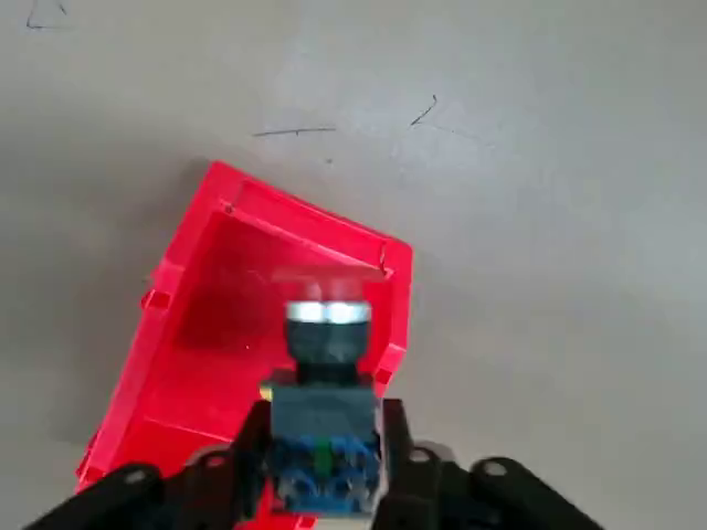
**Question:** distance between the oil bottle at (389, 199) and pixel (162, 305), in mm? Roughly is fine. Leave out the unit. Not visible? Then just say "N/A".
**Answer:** N/A

**Question:** What depth does the camera see pixel (444, 234) at, in mm? Roughly is fine. Leave out the unit.
**Answer:** 263

**Question:** What's the range from the camera to the red box at (210, 375), in mm? Roughly is fine. Leave out the unit. Not visible? Then just say "N/A".
**Answer:** 261

